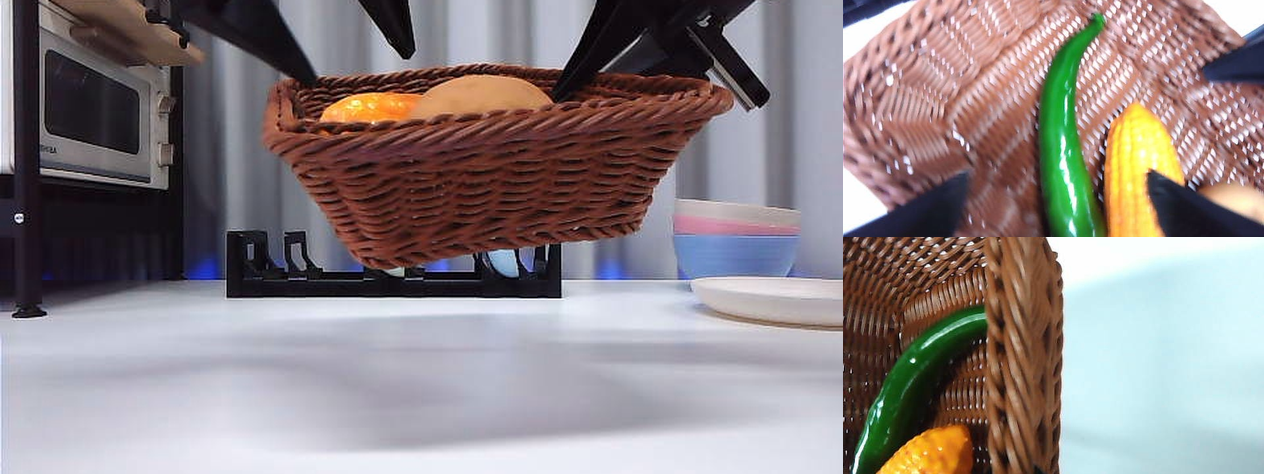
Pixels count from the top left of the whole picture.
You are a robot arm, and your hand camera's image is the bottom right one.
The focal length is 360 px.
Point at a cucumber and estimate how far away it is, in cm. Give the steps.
Position in the image: (907, 395)
Edges: (885, 378), (928, 407)
Span in pixels = sqrt((928 - 885)^2 + (407 - 378)^2) = 52 px
True span: about 3.0 cm
Depth = focal length * true span / span in pixels = 360 * 3.0 / 52 = 20.8 cm
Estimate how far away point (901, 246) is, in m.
0.21
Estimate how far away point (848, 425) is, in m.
0.24
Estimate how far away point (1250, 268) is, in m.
0.28
